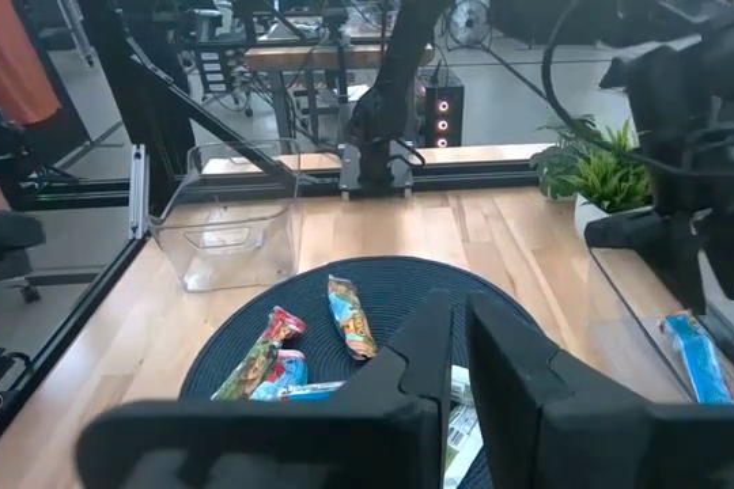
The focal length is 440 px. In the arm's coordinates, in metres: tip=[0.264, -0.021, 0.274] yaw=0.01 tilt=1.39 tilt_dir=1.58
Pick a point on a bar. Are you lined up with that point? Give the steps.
Bar: at (695, 356)
Where the gripper would land if it went straight down: below the picture
Gap right in the picture ≈ 0.266 m
Gap up in the picture ≈ 0.227 m
Picture right, in the arm's axes = (cos(yaw), sin(yaw)) = (cos(0.01), sin(0.01)) = (1.000, 0.010)
Picture up, in the arm's axes = (-sin(yaw), cos(yaw)) = (-0.010, 1.000)
Move = gap right × picture right + gap up × picture up = 0.266 × (1.000, 0.010) + 0.227 × (-0.010, 1.000) = (0.264, 0.230) m
New position = tip + move = (0.264, -0.021) + (0.264, 0.230) = (0.528, 0.209) m
Distance to move = √(0.264² + 0.230²) = 0.350 m
Lined up (within 0.02 m)? 0.350 ≥ 0.02, so no
